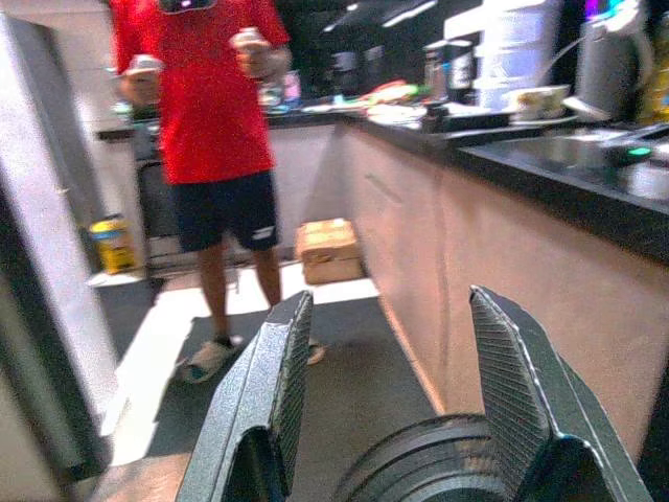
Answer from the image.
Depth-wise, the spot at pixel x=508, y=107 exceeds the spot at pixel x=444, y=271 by 43.7 centimetres.
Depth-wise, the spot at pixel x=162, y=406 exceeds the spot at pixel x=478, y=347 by 110.0 centimetres.
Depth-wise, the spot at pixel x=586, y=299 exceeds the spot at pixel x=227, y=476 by 46.4 centimetres.
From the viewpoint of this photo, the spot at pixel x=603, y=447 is 6.4 centimetres away.
